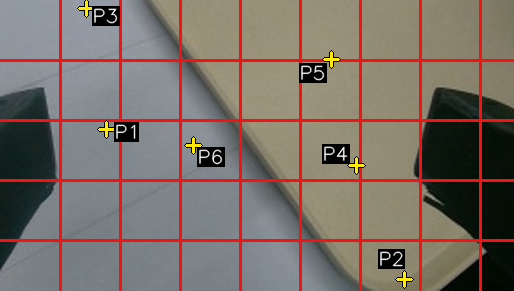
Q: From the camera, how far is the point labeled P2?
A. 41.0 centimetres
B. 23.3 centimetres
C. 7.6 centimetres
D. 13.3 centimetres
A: B
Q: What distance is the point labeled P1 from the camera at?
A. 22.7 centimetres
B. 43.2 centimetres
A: A
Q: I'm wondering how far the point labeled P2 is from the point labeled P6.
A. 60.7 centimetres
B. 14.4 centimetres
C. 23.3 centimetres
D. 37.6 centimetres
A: B
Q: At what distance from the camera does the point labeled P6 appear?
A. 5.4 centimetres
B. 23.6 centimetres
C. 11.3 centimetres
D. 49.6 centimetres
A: B
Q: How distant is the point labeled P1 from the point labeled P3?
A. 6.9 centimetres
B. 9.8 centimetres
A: B
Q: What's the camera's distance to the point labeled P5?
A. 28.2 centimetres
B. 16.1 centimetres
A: A
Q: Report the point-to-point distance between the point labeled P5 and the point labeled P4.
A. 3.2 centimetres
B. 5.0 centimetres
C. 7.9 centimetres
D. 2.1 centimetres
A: C
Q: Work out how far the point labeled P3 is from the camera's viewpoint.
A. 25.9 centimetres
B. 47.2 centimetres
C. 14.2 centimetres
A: A
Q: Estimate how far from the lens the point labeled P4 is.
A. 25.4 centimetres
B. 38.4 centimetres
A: A
